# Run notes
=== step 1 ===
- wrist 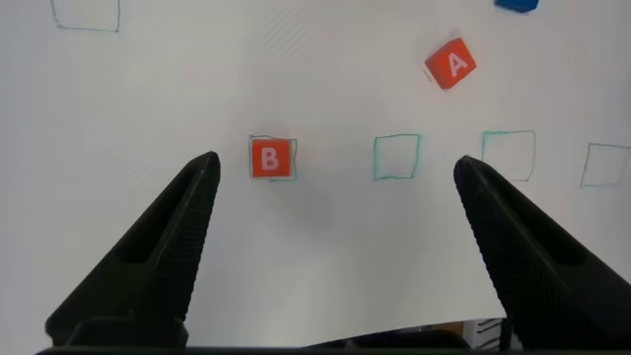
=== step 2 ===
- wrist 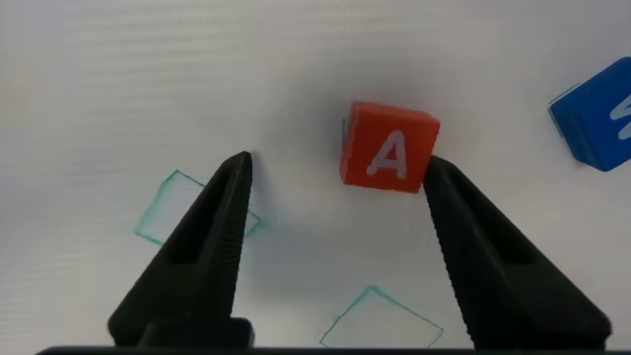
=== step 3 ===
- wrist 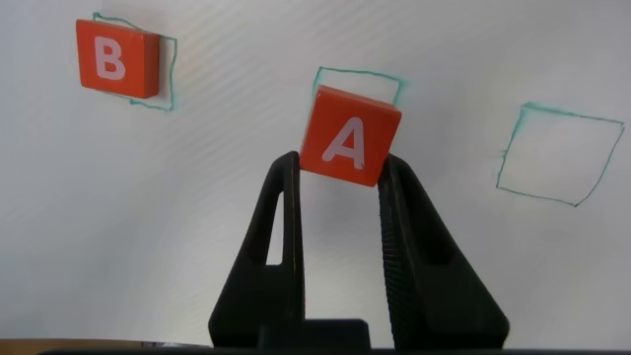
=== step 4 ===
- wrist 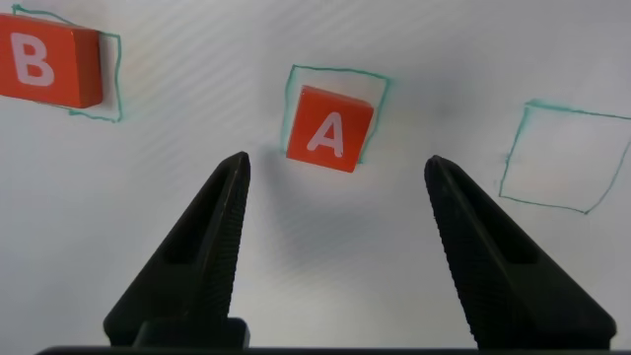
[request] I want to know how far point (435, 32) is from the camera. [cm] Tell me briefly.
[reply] Roughly 13.0 centimetres.
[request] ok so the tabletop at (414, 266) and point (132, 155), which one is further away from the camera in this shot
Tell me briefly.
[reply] The tabletop at (414, 266), by depth.
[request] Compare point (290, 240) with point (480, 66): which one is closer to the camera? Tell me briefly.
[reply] Should be point (480, 66).
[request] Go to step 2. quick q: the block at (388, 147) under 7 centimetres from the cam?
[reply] no
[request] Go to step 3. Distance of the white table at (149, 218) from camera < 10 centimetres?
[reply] no
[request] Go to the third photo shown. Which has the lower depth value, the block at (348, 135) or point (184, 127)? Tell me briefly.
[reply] Going with the block at (348, 135).
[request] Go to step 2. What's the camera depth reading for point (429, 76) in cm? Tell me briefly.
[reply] That's 12.0 centimetres.
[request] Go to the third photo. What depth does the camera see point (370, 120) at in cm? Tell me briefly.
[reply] Close to 11.0 centimetres.
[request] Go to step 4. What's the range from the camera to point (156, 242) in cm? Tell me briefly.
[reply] 16.5 centimetres.
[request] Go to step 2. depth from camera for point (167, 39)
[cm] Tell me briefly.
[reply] It's 11.2 centimetres away.
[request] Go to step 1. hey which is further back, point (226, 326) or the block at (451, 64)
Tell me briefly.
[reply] Probably point (226, 326).
